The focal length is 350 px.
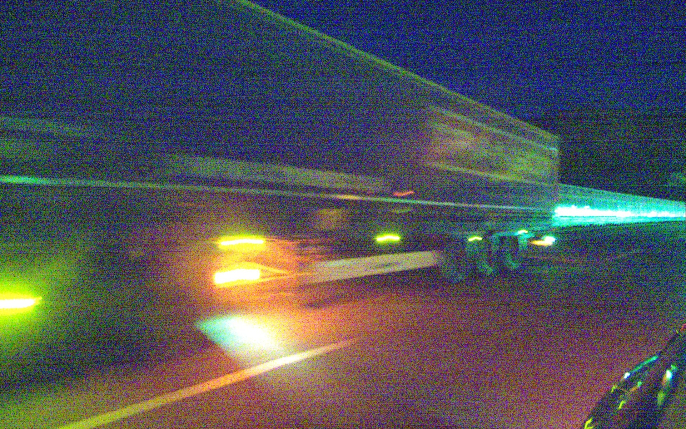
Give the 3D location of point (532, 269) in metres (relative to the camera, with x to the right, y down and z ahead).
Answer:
(5.12, 1.49, 9.38)

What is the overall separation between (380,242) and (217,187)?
338cm

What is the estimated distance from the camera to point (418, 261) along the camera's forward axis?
261 inches

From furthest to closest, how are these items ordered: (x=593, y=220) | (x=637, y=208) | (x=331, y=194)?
(x=637, y=208), (x=593, y=220), (x=331, y=194)

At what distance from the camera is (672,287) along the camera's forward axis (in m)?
7.20

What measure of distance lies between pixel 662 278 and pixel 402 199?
7033 mm

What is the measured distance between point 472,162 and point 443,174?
1178 millimetres

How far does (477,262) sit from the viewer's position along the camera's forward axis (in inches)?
318

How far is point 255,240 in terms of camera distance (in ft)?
15.0

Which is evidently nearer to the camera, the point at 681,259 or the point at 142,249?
the point at 142,249

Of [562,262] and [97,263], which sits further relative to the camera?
[562,262]

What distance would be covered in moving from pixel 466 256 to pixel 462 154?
2116mm

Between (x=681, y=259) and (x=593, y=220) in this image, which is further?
(x=593, y=220)

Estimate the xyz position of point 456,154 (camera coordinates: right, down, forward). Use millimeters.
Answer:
(2436, -1096, 7312)

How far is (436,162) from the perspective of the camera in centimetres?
685

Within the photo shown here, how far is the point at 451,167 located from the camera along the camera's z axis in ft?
23.6

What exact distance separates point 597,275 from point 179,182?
945 cm

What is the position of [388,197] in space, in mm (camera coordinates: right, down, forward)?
(824, -208, 5862)

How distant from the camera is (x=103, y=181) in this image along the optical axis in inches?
129

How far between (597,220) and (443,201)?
130ft

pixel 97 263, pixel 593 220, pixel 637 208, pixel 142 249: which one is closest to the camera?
pixel 97 263

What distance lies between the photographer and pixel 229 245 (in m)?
5.67

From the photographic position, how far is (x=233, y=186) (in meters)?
4.11
